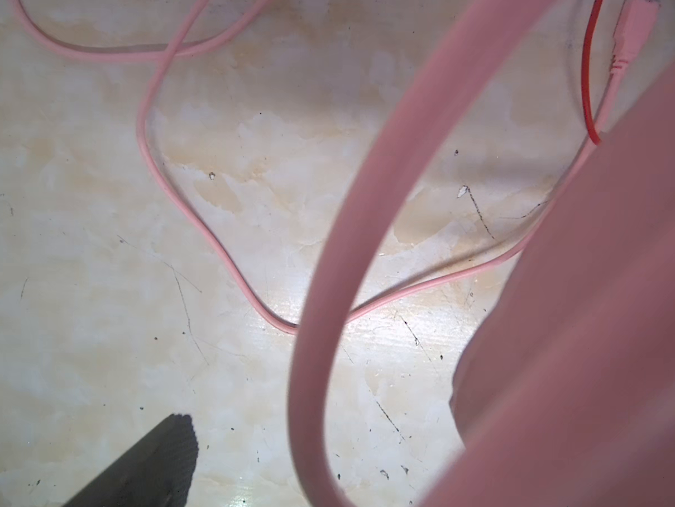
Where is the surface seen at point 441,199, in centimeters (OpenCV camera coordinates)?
(6.2, -3.0, 21.2)

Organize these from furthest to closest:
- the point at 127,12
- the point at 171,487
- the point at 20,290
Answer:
the point at 20,290 > the point at 127,12 > the point at 171,487

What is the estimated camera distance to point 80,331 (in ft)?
0.82

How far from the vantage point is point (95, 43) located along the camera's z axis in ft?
0.66

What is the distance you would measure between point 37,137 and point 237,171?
0.11m

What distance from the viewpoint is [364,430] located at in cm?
25.7

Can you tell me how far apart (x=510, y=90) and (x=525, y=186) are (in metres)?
0.05

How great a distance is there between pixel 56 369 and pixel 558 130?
334 mm

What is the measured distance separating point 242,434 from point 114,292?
0.12 metres

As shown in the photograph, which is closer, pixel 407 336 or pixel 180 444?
pixel 180 444

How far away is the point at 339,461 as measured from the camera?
264mm

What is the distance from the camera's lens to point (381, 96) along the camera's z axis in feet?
0.66

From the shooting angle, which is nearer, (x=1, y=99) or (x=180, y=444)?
(x=180, y=444)

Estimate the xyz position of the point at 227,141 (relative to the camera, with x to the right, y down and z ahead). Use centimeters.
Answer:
(-6.0, -6.0, 21.2)

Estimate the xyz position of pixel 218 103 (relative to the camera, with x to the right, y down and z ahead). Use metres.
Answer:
(-0.065, -0.078, 0.207)

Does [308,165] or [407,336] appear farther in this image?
[407,336]

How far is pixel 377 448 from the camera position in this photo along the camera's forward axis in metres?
0.26

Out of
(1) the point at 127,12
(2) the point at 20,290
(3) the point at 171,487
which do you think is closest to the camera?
(3) the point at 171,487

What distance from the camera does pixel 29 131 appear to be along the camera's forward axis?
0.22 m

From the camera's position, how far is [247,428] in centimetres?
26.1

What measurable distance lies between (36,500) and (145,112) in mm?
261

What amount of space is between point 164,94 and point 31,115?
7.5cm

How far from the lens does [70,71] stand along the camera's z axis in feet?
0.68
